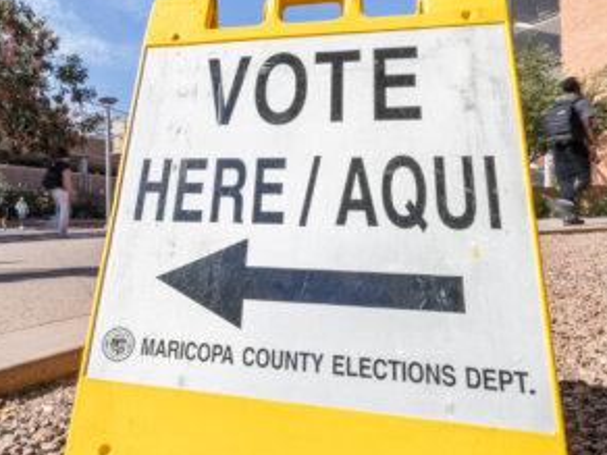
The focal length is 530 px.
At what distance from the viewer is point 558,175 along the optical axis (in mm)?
7751

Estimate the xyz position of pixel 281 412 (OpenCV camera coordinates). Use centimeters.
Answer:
(-6, 41, 120)

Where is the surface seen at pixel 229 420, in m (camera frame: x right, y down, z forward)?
(-0.17, 0.43, 1.21)

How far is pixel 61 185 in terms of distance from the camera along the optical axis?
10.00m

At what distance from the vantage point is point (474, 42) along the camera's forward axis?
1.40 m

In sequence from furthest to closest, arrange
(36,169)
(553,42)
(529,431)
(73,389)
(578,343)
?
1. (553,42)
2. (36,169)
3. (578,343)
4. (73,389)
5. (529,431)

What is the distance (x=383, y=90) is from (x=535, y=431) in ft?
2.62

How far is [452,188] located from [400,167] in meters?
0.12

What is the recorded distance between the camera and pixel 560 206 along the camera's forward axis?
26.4ft

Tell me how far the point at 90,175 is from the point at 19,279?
113ft

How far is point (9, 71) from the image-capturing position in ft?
34.7

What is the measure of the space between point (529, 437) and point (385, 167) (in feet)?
2.03

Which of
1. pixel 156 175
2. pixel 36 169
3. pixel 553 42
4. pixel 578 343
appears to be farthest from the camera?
pixel 553 42

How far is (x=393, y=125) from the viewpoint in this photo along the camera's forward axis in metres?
1.36

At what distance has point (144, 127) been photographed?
1431 mm

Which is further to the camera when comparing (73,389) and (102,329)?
(73,389)

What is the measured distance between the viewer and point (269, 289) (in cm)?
128

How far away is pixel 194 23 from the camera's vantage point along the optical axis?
4.93 feet

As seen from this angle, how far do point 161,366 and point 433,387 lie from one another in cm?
60

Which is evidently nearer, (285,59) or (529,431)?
(529,431)

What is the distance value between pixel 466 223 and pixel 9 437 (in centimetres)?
133

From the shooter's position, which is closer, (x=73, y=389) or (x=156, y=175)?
(x=156, y=175)

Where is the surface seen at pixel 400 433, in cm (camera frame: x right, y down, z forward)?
(18, 42, 118)
